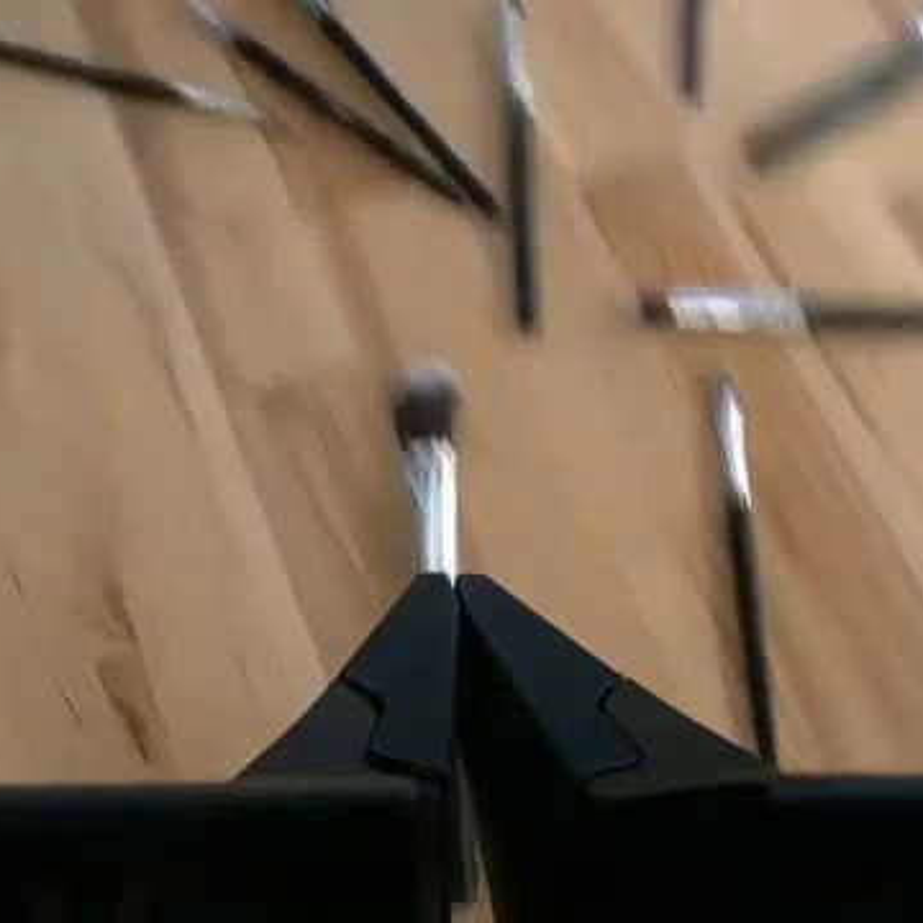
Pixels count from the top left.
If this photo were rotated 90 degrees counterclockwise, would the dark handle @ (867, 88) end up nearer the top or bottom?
Top.
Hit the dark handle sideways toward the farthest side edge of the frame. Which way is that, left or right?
Left.
